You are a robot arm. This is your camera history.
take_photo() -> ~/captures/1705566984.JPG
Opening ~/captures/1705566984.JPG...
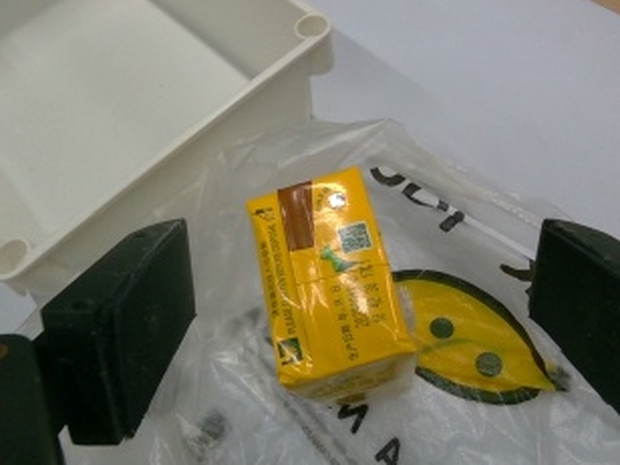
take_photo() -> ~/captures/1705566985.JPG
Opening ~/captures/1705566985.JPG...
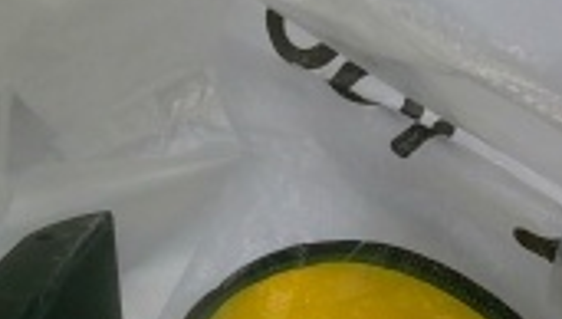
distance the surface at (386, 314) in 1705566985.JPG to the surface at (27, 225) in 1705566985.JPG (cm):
10.0
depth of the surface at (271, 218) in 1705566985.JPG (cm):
19.0
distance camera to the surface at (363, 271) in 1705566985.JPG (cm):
17.6
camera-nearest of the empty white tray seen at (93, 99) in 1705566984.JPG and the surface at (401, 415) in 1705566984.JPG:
surface at (401, 415) in 1705566984.JPG
